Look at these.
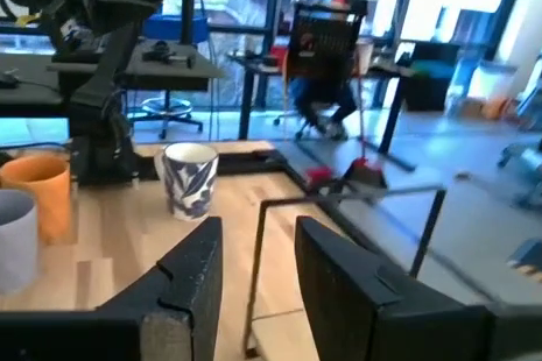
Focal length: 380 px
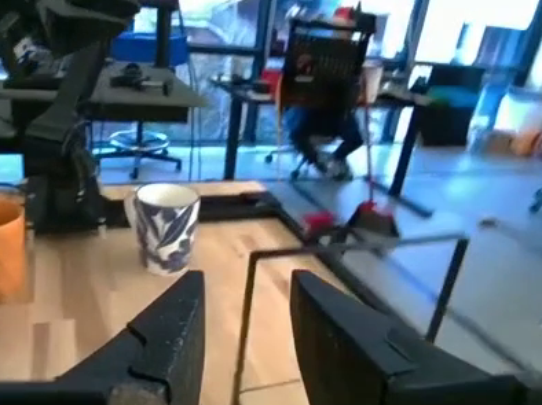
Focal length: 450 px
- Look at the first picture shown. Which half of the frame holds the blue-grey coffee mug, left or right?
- left
